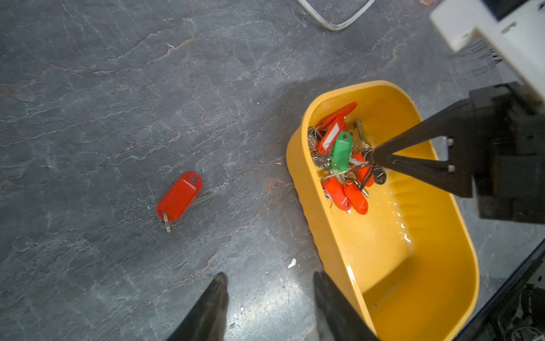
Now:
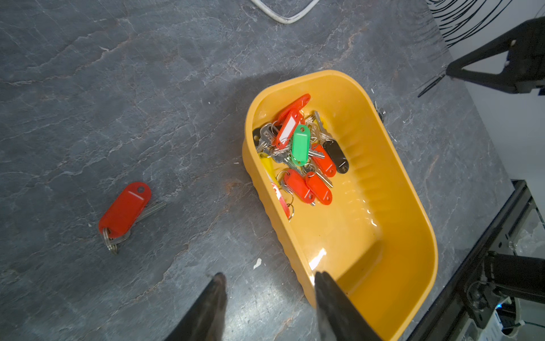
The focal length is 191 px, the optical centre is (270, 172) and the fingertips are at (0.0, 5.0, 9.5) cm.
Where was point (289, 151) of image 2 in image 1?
[330, 157]
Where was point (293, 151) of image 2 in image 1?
[334, 157]
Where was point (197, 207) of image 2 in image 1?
[241, 201]
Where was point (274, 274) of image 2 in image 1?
[306, 276]
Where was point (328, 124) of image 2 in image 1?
[369, 133]
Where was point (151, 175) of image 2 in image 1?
[203, 167]
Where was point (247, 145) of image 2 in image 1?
[302, 148]
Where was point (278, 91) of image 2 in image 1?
[332, 97]
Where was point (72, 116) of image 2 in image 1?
[140, 106]
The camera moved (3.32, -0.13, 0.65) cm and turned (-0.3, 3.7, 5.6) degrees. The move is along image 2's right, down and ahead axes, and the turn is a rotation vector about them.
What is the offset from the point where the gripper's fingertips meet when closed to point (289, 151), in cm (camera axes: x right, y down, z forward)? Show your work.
Match in image 1: (330, 157)
Lens distortion: small
With the camera's turn undone = (330, 157) rotated by (0.3, -3.7, -5.6) degrees = (315, 151)
Disparity in x = 315 − 289 = 26 px
Pixels from centre = 315 − 270 = 45 px
Depth = (focal length × move right − pixels from centre × move ahead) ÷ disparity = (191 × 3.32 − 45 × 0.65) ÷ 26 = (634.12 − 29.25) ÷ 26 = 604.87 ÷ 26 = 23.3 cm
Right of the camera ≈ 2.3 cm
Down from the camera ≈ -2.3 cm
Offset = (right, down, depth) − fingertips = (2.3, -2.3, 23.3) − (0.0, 5.0, 9.5) = (2.3, -7.3, 13.8) cm
If I closed now, would that point be between the fingertips? no
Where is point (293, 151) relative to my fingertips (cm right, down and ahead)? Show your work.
Match in image 1: (334, 157)
Lens distortion: small
With the camera's turn undone = (334, 157) rotated by (0.3, -3.7, -5.6) degrees = (319, 151)
Disparity in x = 319 − 293 = 26 px
Pixels from centre = 319 − 270 = 49 px
Depth = (focal length × move right − pixels from centre × move ahead) ÷ disparity = (191 × 3.32 − 49 × 0.65) ÷ 26 = (634.12 − 31.85) ÷ 26 = 602.27 ÷ 26 = 23.2 cm
Right of the camera ≈ 2.8 cm
Down from the camera ≈ -2.3 cm
Offset = (right, down, depth) − fingertips = (2.8, -2.3, 23.2) − (0.0, 5.0, 9.5) = (2.8, -7.3, 13.7) cm
If I closed now, would that point be between the fingertips? no
